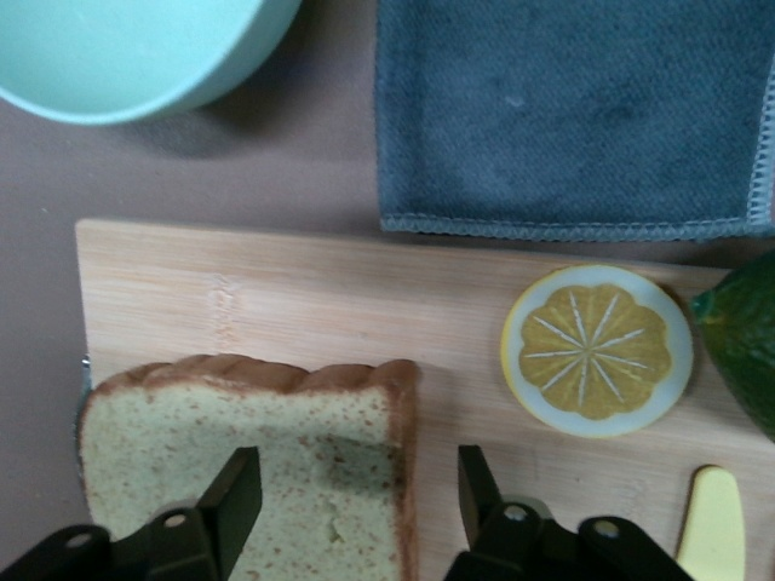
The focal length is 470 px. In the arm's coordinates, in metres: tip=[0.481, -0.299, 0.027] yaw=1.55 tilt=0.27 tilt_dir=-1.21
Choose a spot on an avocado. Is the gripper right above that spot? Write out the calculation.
Avocado: at (746, 351)
Going straight down, the gripper lands at: (360, 461)
Gap right in the image: about 0.101 m
Gap up in the image: about 0.056 m
Image right, in the arm's axes = (cos(yaw), sin(yaw)) = (cos(1.55), sin(1.55)) = (0.021, 1.000)
Image up, in the arm's axes = (-sin(yaw), cos(yaw)) = (-1.000, 0.021)
Move = gap right * image right + gap up * image up = 0.101 * (0.021, 1.000) + 0.056 * (-1.000, 0.021) = (-0.054, 0.102) m
Target = tip + move = (0.481, -0.299) + (-0.054, 0.102) = (0.427, -0.197) m
Distance to move = sqrt((-0.054)^2 + 0.102^2) = 0.115 m
Lined up (within 0.02 m)? 0.115 >= 0.02, so no
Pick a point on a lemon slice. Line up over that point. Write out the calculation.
Lemon slice: at (597, 349)
Going straight down, the gripper lands at: (360, 461)
Gap right in the image: about 0.077 m
Gap up in the image: about 0.043 m
Image right, in the arm's axes = (cos(yaw), sin(yaw)) = (cos(1.55), sin(1.55)) = (0.021, 1.000)
Image up, in the arm's axes = (-sin(yaw), cos(yaw)) = (-1.000, 0.021)
Move = gap right * image right + gap up * image up = 0.077 * (0.021, 1.000) + 0.043 * (-1.000, 0.021) = (-0.041, 0.078) m
Target = tip + move = (0.481, -0.299) + (-0.041, 0.078) = (0.440, -0.221) m
Distance to move = sqrt((-0.041)^2 + 0.078^2) = 0.088 m
Already lined up (within 0.02 m)? 0.088 >= 0.02, so no
